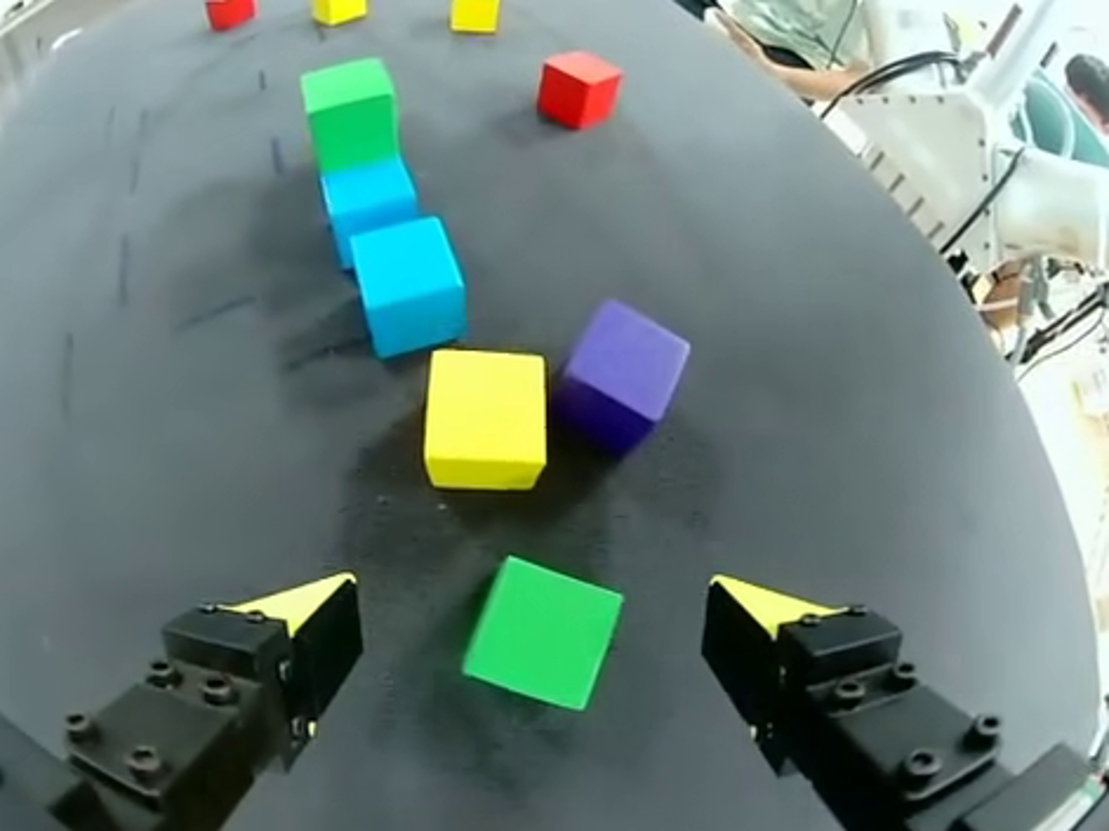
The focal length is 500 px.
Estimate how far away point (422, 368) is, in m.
0.162
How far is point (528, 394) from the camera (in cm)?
13.0
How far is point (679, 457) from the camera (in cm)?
16.1
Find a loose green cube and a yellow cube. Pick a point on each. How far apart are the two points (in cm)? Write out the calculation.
Loose green cube: at (545, 634), depth: about 10.6 cm
Yellow cube: at (488, 417), depth: about 12.6 cm
Offset in the image plane: about 5.2 cm
Depth offset = 12.6 - 10.6 = 2.0 cm
Straight-line distance = sqrt(offset in the image plane^2 + depth offset^2) = sqrt(5.2^2 + 2.0^2) = 5.6 cm
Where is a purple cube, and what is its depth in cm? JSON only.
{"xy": [625, 375], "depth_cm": 13.7}
